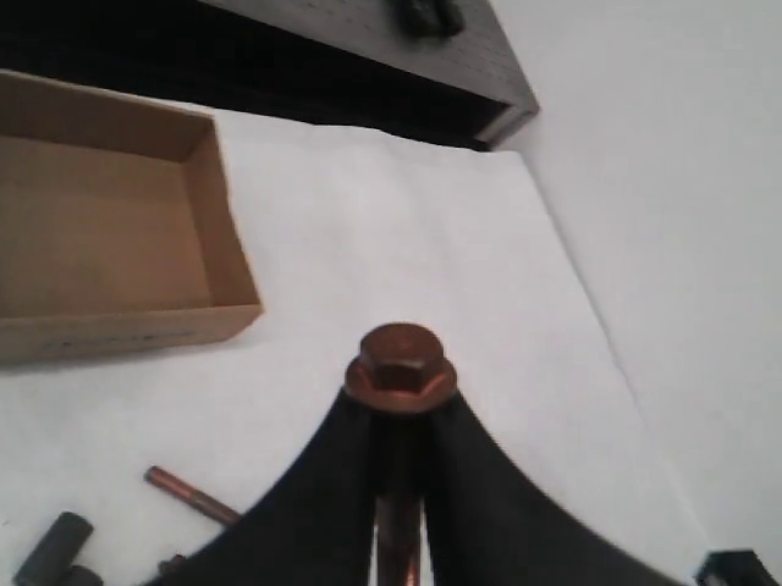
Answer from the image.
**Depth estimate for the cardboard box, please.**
375 millimeters

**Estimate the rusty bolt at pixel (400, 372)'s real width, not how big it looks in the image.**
19 millimeters

